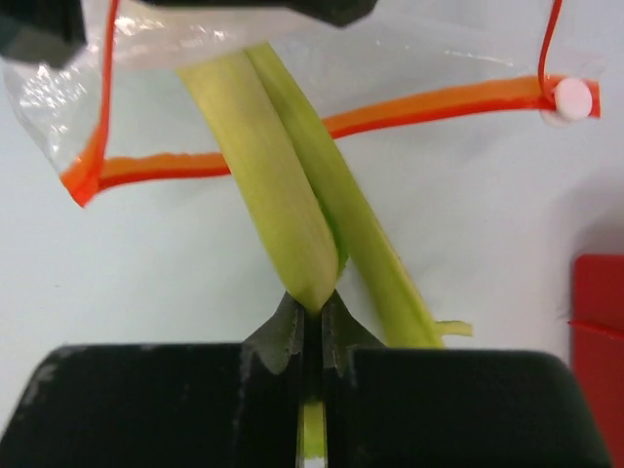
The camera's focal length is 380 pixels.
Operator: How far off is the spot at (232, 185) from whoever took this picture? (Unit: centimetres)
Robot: approx. 23 cm
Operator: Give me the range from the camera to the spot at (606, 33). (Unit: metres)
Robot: approx. 0.27 m
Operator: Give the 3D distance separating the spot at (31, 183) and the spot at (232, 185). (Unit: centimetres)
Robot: approx. 11 cm
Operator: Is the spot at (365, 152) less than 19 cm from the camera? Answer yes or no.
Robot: no
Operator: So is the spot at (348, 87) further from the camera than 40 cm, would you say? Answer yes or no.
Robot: no
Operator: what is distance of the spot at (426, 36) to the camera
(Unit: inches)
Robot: approx. 10 in
